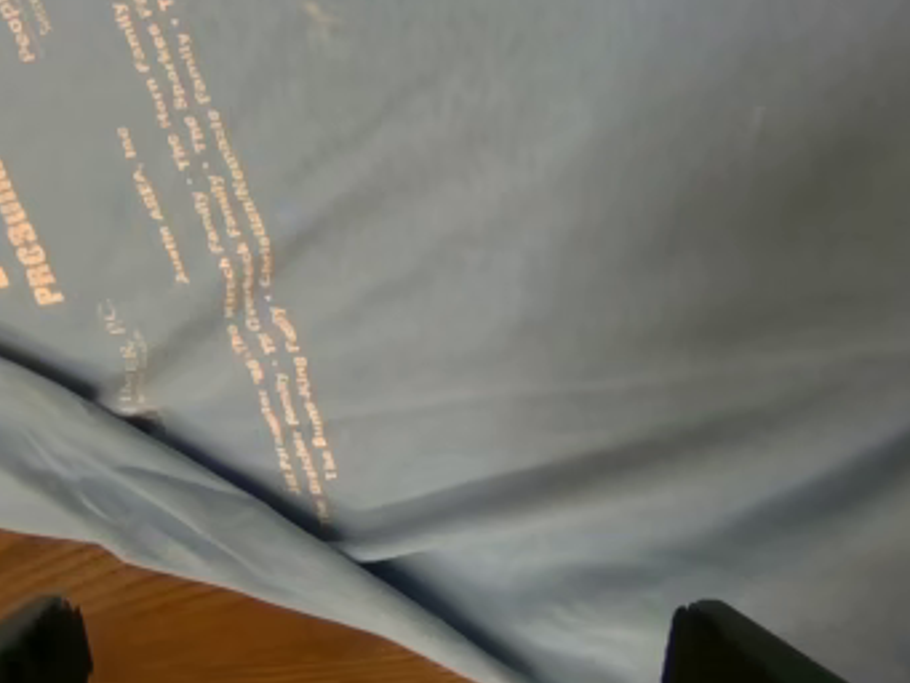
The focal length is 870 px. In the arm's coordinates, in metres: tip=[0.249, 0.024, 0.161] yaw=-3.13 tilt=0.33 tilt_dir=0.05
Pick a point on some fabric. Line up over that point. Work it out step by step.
Fabric: at (516, 249)
Spot straight below the gripper: (580, 204)
Gap right in the image ≈ -0.017 m
Gap up in the image ≈ -0.016 m
Image right, in the arm's axes = (cos(yaw), sin(yaw)) = (cos(-3.13), sin(-3.13)) = (-1.000, -0.012)
Image up, in the arm's axes = (-sin(yaw), cos(yaw)) = (0.012, -1.000)
Move = gap right × image right + gap up × image up = -0.017 × (-1.000, -0.012) + (-0.016) × (0.012, -1.000) = (0.017, 0.016) m
Target = tip + move = (0.249, 0.024) + (0.017, 0.016) = (0.266, 0.040) m
Length of the move = √(0.017² + 0.016²) = 0.023 m
Lined up before moving (within 0.02 m)? 0.023 ≥ 0.02, so no
